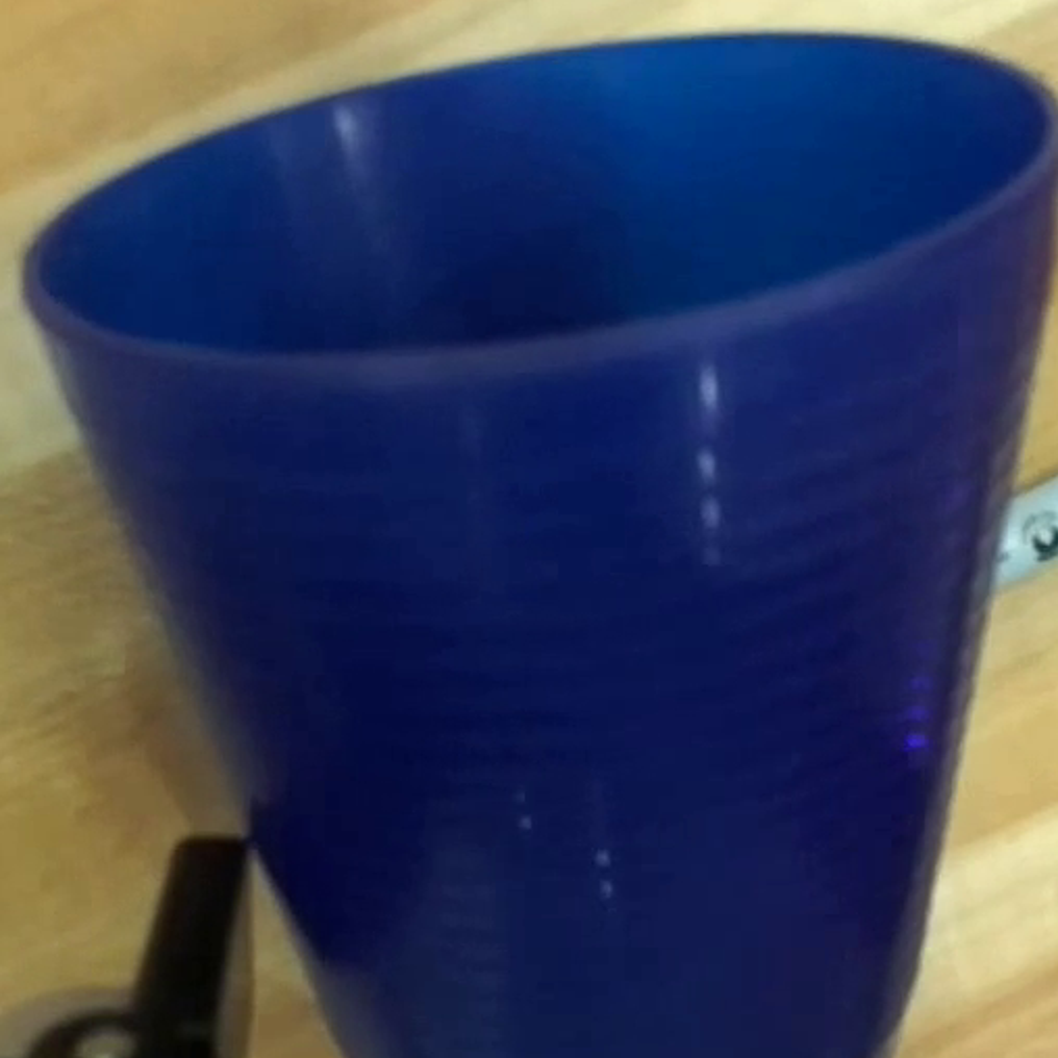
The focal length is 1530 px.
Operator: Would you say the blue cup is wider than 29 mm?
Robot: Yes
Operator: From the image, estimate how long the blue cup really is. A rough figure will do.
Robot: 105 mm
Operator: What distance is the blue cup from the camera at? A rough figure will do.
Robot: 104 mm
